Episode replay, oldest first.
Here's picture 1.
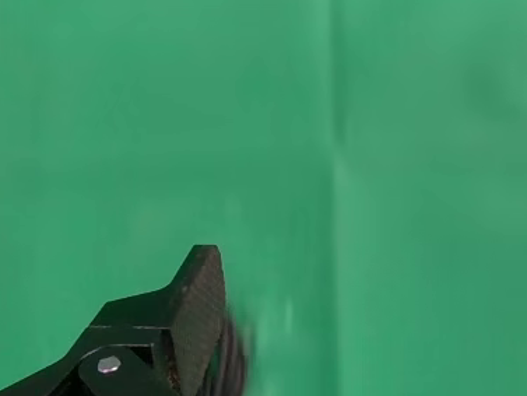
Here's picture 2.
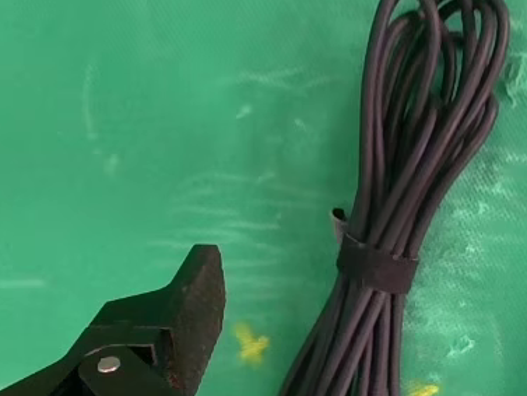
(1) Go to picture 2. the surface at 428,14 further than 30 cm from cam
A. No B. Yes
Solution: A
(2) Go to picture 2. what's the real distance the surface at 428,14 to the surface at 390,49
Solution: 1.4 cm
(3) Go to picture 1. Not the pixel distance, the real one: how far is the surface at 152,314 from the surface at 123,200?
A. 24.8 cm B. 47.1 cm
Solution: A
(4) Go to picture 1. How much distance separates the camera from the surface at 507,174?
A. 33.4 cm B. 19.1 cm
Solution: A
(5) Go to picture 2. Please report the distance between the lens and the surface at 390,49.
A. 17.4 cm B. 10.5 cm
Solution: A
